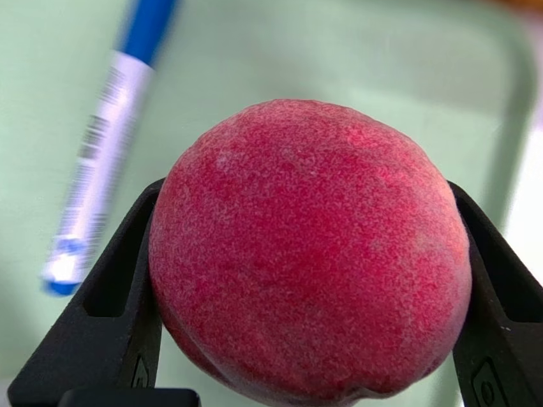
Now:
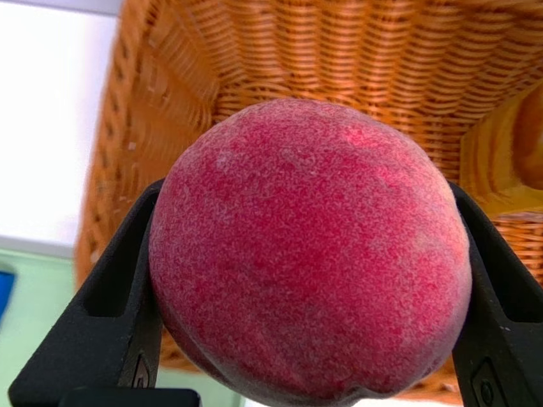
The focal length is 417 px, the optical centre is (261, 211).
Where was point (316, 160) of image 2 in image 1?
moved
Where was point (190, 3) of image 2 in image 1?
out of view
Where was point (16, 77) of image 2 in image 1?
out of view
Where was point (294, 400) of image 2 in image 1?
on the gripper
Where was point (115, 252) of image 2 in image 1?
on the gripper
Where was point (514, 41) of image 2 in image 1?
out of view
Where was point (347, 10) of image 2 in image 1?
out of view
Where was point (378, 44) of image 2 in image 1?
out of view
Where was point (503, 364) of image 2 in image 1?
on the gripper
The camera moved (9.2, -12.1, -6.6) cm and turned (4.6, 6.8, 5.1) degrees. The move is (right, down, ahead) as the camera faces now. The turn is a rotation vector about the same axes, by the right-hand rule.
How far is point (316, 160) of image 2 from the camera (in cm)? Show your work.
Same point in image 1: it moved, so can't triangulate
Depth by eye ~ 8.2 cm
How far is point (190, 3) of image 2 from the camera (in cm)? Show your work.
Same point in image 1: out of view, so can't triangulate
Depth by eye ~ 21.4 cm
